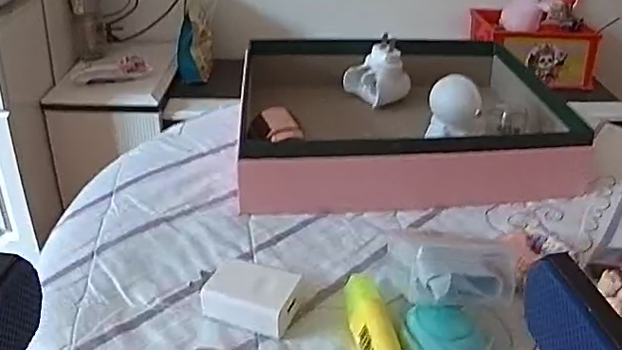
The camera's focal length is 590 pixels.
**Sanity check: how long is the white block near (256, 297) really? Round it.**
2 in

**Work out how far the yellow highlighter near (373, 327) is from the camera's viewpoint. Round it.**
11 in

**Which is nearer to the camera, would you say: the pink box near (362, 156) or the white block near (256, 297)?**
The white block

